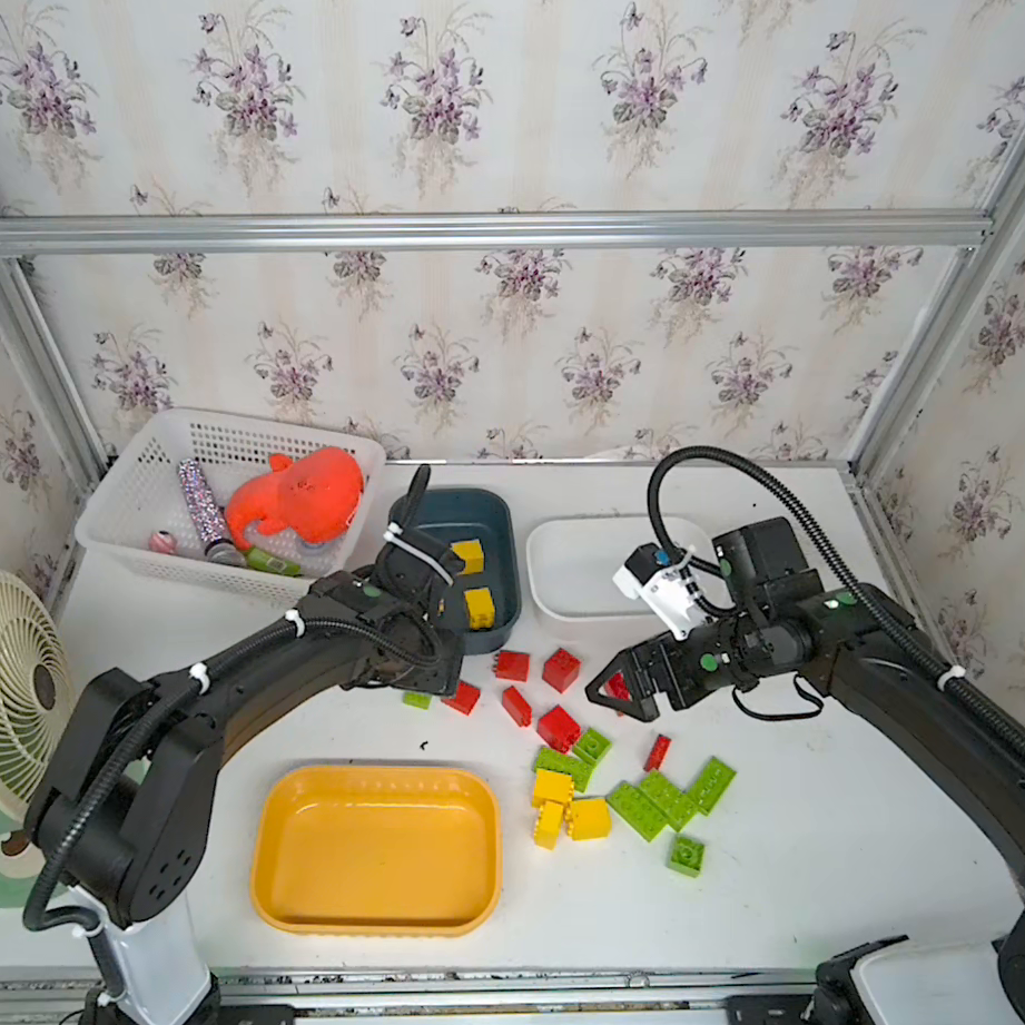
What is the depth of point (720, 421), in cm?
125.1
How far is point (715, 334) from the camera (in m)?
1.146
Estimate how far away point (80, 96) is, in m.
0.917
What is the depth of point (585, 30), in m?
0.881
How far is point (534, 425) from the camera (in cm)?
124.7
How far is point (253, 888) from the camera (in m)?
0.779
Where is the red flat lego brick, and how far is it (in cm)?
(512, 701), 95.8 cm
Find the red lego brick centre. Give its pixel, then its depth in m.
(558, 728), 0.937 m
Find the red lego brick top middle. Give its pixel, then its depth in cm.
(561, 668), 97.6 cm
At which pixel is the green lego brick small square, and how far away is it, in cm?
(592, 745), 92.6 cm
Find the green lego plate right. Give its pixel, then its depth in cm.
(715, 776), 92.3 cm
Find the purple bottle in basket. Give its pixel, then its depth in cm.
(208, 512), 111.2 cm
